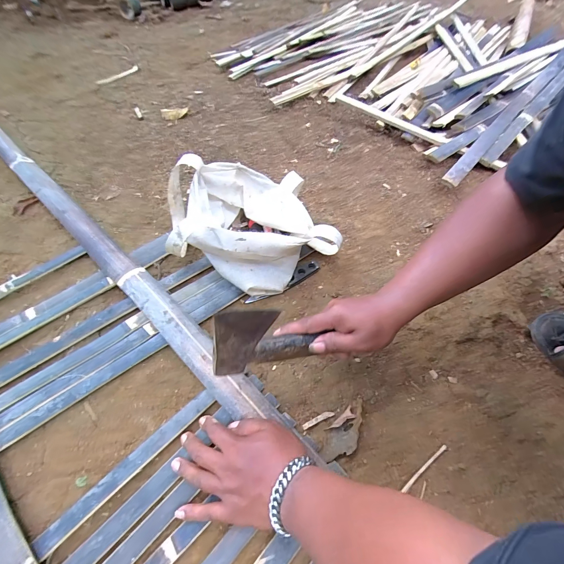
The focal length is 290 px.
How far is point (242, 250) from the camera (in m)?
0.461
